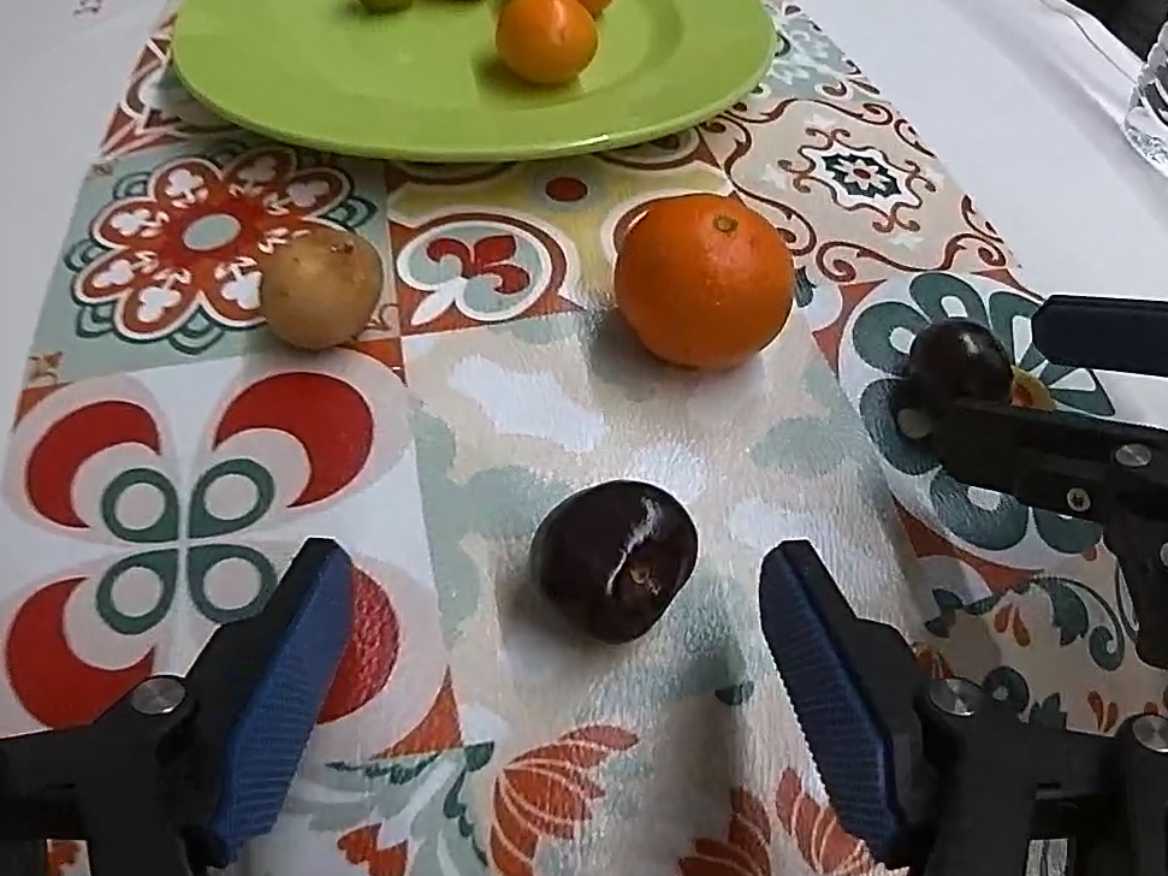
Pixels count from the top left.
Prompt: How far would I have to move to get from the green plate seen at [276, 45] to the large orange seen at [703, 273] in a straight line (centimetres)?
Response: The 3D distance between the green plate seen at [276, 45] and the large orange seen at [703, 273] comes to 17.9 centimetres.

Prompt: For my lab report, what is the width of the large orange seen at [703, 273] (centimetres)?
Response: The real width of the large orange seen at [703, 273] is roughly 3.8 centimetres.

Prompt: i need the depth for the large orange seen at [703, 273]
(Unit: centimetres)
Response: Seen from the camera, the large orange seen at [703, 273] lies at a depth of 14.6 centimetres.

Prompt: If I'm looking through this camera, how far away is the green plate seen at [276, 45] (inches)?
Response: From the lens, the green plate seen at [276, 45] is about 9.0 inches away.

